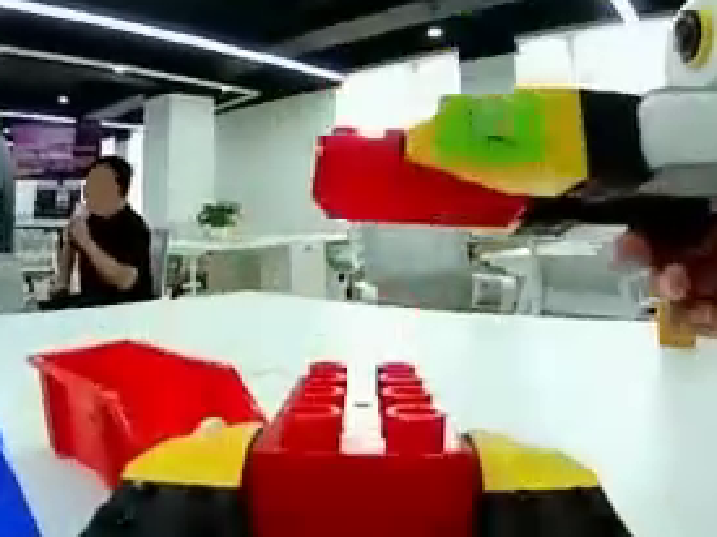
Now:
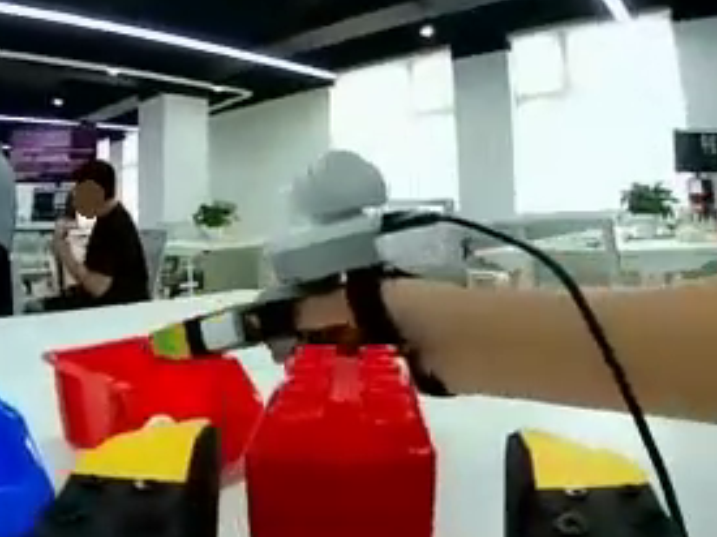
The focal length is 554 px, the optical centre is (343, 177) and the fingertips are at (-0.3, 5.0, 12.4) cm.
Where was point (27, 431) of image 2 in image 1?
[1, 440]
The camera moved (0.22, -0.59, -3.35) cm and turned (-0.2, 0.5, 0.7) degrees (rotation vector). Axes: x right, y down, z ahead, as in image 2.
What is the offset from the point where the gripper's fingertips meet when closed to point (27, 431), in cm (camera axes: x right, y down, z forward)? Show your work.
Same point in image 1: (1, 440)
Lens distortion: too large to triangulate
Depth by eye ≈ 26.3 cm
Right of the camera ≈ -18.7 cm
Down from the camera ≈ 15.0 cm
From the fingertips = (right, down, depth) - fingertips = (-18.7, 15.0, 26.3) - (-0.3, 5.0, 12.4) = (-18.4, 10.0, 13.9) cm
Between the fingers? no
